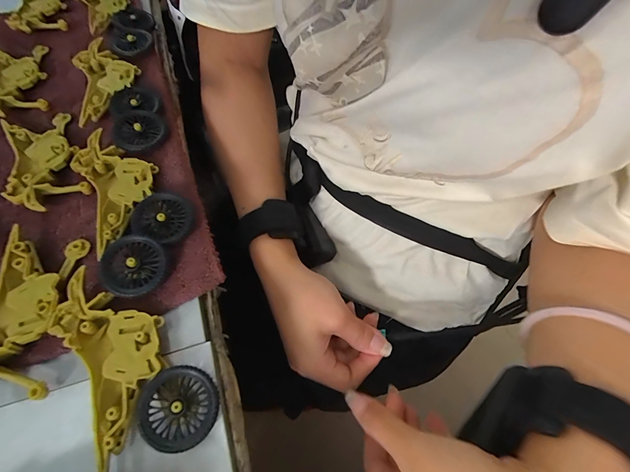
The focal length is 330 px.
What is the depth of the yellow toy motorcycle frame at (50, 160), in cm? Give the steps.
Opposite edges: (0, 120), (91, 192)
Real span ≈ 8.6 cm
Span in the image = √((91 − 0)² + (192 − 120)²) = 116 px
Distance = focal length × real span ÷ span in the image = 330 × 8.6 ÷ 116 = 24.5 cm
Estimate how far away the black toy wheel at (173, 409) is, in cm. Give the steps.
Opposite edges: (177, 365), (177, 453)
Real span ≈ 4.5 cm
Span in the image = 453 − 365 = 88 px
Distance = focal length × real span ÷ span in the image = 330 × 4.5 ÷ 88 = 16.9 cm
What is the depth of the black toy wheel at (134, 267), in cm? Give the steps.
Opposite edges: (99, 265), (170, 265)
Real span ≈ 4.2 cm
Span in the image = 170 − 99 = 71 px
Distance = focal length × real span ÷ span in the image = 330 × 4.2 ÷ 71 = 19.5 cm
